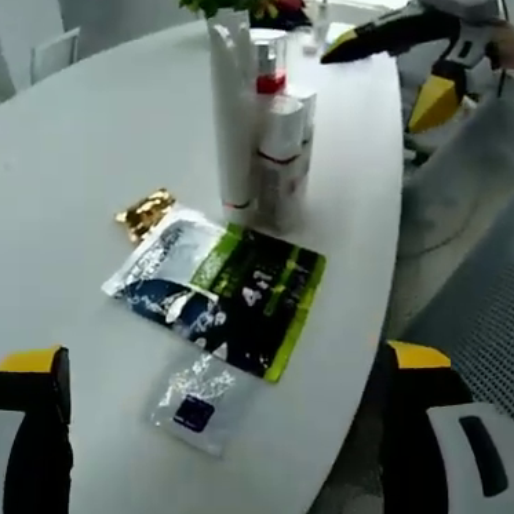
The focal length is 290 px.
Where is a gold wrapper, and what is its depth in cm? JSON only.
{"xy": [141, 217], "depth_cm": 29.5}
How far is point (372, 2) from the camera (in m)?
1.43
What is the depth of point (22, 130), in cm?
53.2
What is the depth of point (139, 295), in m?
0.23
